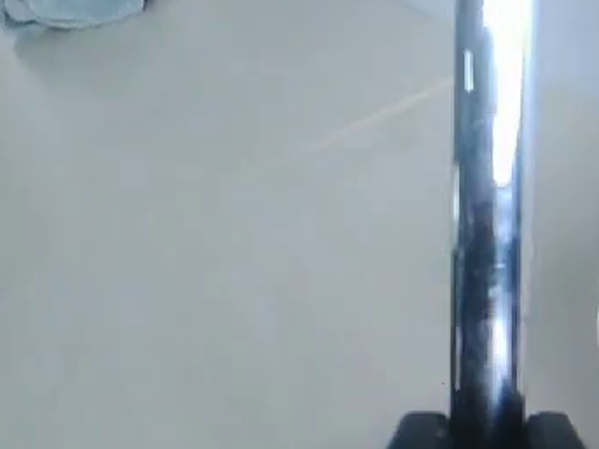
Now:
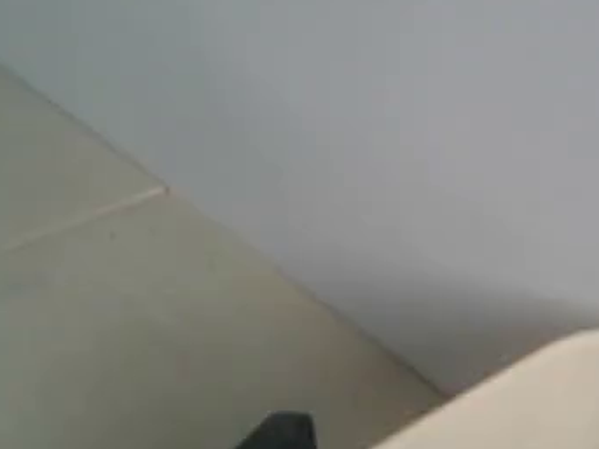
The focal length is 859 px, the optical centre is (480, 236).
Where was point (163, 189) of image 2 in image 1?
hidden
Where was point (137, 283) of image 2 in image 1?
hidden
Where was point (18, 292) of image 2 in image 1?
[403, 137]
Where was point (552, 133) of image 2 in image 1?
out of view
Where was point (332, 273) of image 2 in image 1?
out of view
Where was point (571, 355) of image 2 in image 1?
out of view
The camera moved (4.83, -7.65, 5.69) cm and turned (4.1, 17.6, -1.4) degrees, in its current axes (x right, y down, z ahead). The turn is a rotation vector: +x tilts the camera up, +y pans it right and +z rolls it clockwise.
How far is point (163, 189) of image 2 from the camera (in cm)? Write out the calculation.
Same point in image 1: hidden, so can't triangulate
Depth by eye ≈ 71.9 cm
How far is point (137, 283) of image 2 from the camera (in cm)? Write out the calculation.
Same point in image 1: hidden, so can't triangulate
Depth by eye ≈ 61.4 cm
